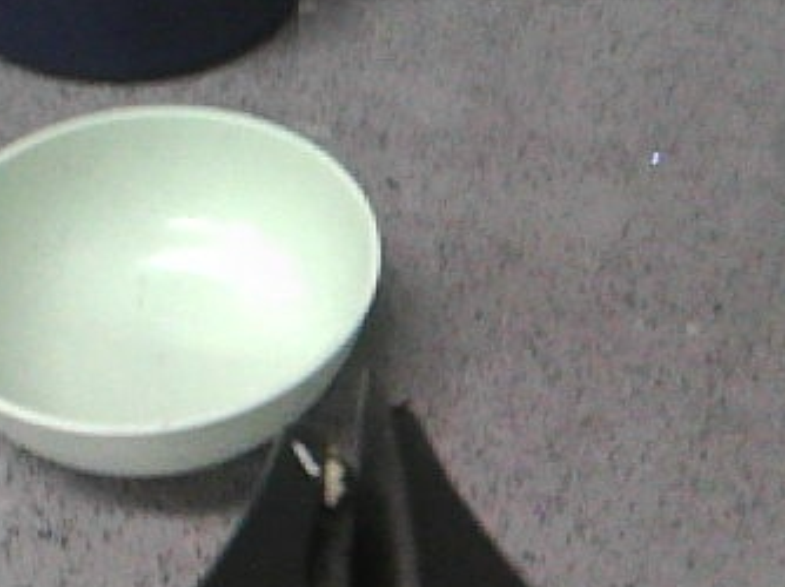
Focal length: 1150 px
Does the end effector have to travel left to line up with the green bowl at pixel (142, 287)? yes
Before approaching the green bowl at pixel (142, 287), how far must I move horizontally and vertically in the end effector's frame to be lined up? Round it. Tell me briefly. Shift 7 centimeters to the left and 10 centimeters down.
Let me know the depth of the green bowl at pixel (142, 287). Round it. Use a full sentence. The range from the camera to the green bowl at pixel (142, 287) is 40 centimeters.
